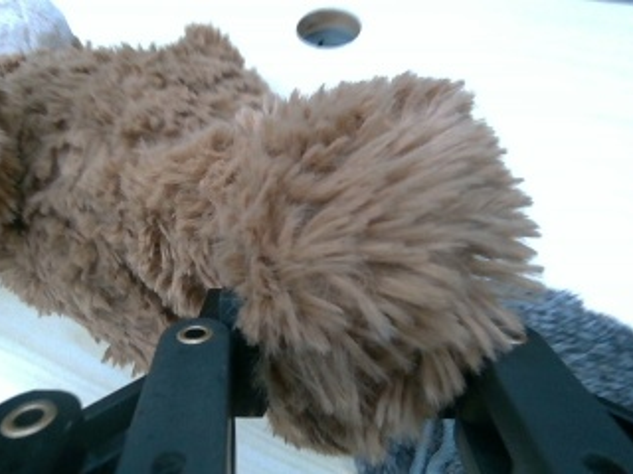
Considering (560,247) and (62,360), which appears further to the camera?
(560,247)

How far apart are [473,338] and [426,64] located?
283 mm

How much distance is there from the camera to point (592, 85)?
0.973 feet

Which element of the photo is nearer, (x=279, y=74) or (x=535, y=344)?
(x=535, y=344)

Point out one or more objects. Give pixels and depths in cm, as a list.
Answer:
- fluffy limb [364,228]: 7.2 cm

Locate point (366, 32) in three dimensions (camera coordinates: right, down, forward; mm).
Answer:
(38, -156, 329)

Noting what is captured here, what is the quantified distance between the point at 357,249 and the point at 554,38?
33.3 cm

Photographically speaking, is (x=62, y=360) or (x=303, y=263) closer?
(x=303, y=263)

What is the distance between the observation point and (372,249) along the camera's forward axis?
0.233ft

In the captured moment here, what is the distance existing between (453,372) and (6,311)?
0.242 metres

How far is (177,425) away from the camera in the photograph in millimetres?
52

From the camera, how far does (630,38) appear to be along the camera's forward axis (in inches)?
12.55

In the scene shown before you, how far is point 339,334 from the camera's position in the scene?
0.231 ft

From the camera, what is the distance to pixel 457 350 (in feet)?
0.231

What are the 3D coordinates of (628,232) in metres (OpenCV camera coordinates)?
(0.168, -0.003, 0.242)

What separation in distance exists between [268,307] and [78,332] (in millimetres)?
186

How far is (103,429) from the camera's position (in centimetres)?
6.1

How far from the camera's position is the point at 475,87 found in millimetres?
298
